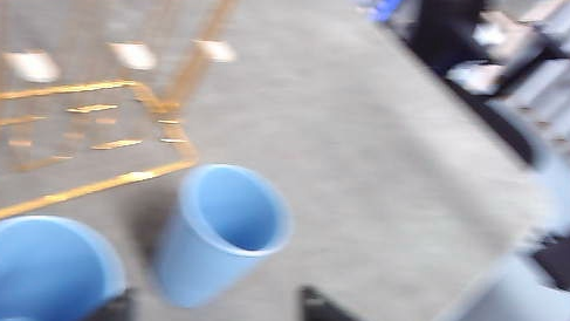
(1) left/right distance from the fingertips to the cup at pixel (229, 220)
Solution: right: 1.1 cm
(2) tcp to the cup at pixel (229, 220) along the approach axis, how far
Solution: roughly 29.5 cm
